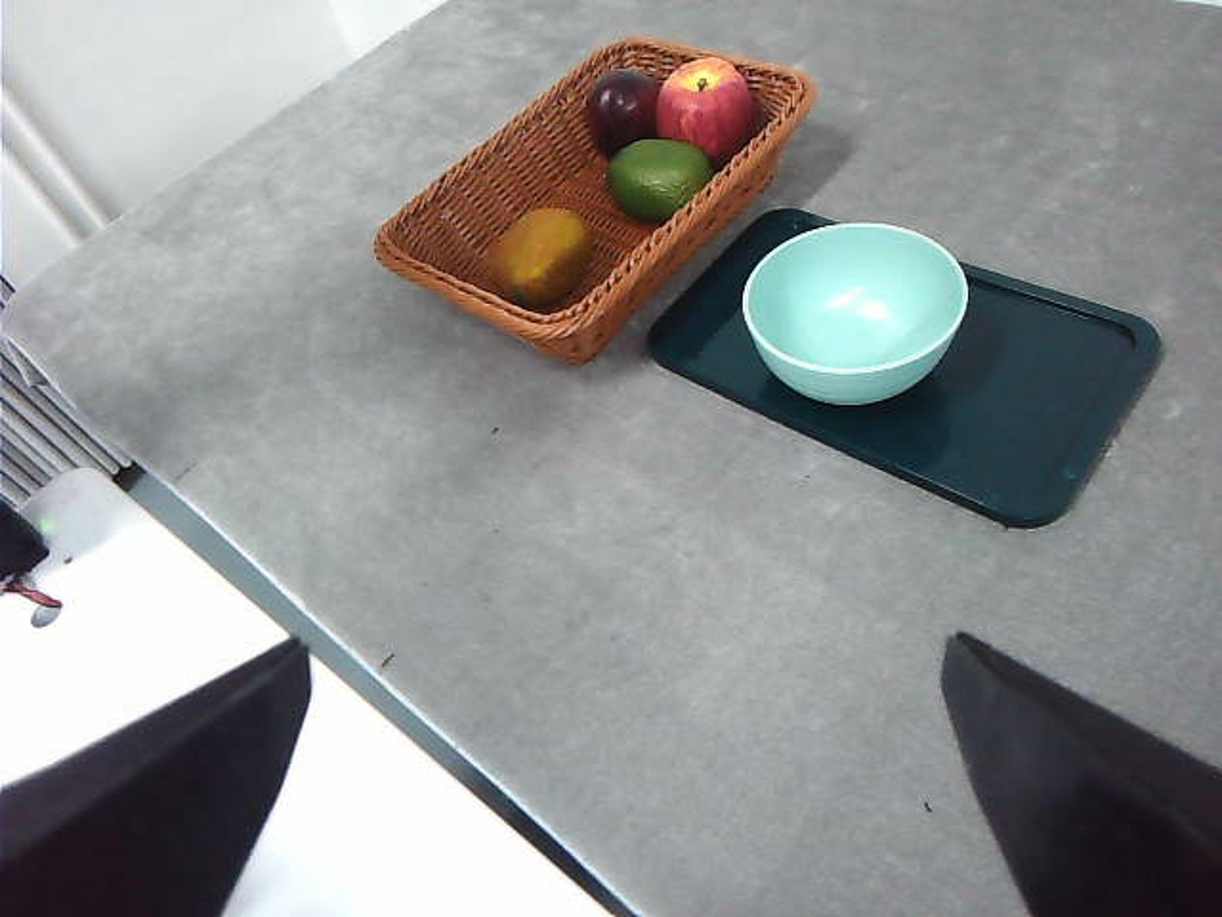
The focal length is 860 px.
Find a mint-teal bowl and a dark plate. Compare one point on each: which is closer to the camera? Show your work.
Mint-teal bowl: at (854, 312), depth ~ 53.2 cm
Dark plate: at (1051, 409), depth ~ 47.2 cm
Compare the depths: 47.2 < 53.2
Closer: dark plate
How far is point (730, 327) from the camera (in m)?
0.56
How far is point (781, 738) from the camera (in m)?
0.39
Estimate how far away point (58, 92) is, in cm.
127.8
